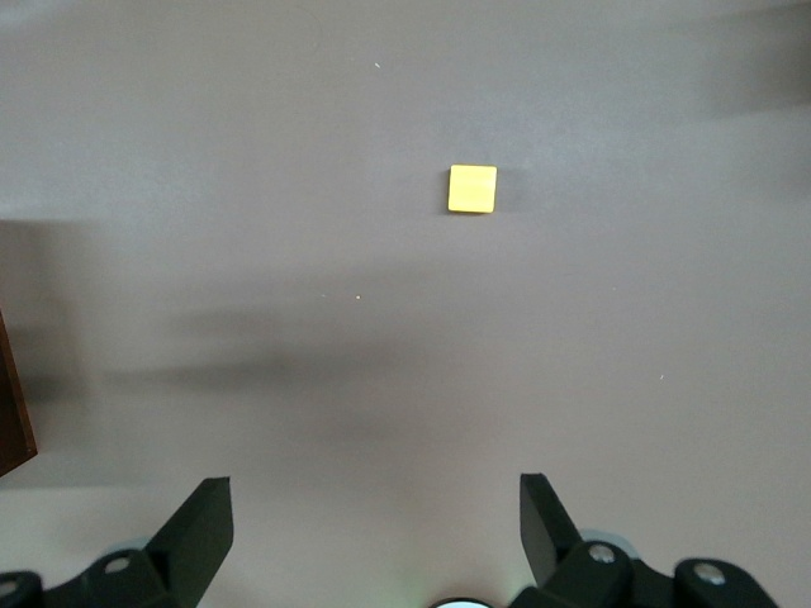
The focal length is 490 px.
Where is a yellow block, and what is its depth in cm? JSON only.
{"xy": [472, 193], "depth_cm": 54.0}
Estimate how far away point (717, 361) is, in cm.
59.2
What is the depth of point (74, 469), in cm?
72.6
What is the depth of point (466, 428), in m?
0.644
